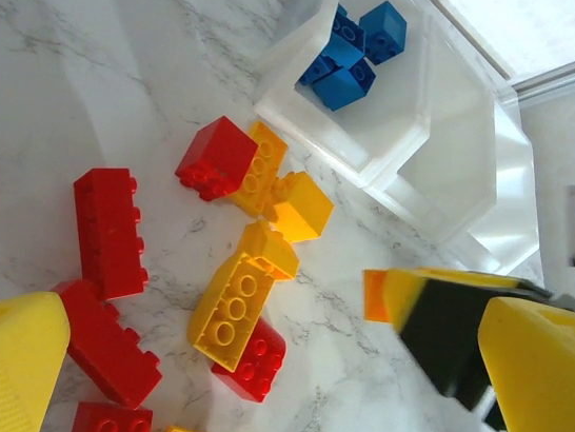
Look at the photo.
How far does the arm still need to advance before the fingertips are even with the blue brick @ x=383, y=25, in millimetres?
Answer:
309
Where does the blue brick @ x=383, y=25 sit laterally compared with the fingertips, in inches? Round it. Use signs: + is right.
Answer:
4
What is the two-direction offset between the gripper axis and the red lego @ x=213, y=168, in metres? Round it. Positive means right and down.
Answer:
-0.04, 0.04
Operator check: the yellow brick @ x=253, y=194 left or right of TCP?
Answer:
left
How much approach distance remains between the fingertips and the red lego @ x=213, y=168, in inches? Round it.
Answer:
6
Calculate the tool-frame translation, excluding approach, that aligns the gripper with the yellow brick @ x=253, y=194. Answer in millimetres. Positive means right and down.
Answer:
-15, 74
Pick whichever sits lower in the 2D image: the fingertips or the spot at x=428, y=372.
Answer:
the spot at x=428, y=372
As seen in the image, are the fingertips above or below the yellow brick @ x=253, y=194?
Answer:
below
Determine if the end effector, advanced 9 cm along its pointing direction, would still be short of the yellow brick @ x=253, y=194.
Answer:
yes
